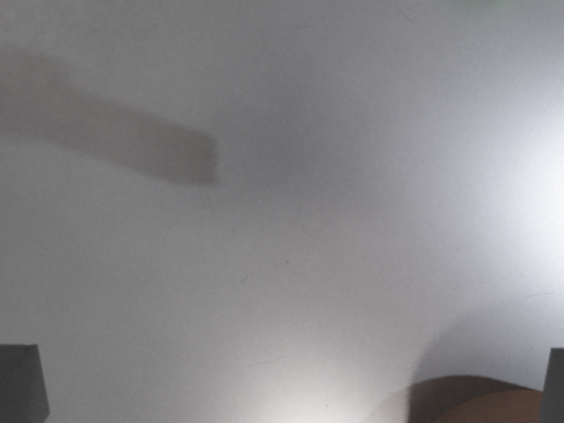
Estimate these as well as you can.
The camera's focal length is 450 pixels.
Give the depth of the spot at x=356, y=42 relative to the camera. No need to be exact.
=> Estimated at 149 mm.
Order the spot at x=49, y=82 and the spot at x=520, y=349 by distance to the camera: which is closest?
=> Going with the spot at x=49, y=82.
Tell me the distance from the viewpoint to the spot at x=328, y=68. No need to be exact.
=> Looks like 151 mm.
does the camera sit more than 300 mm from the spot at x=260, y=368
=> No.
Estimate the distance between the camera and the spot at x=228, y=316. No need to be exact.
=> Estimated at 180 mm.
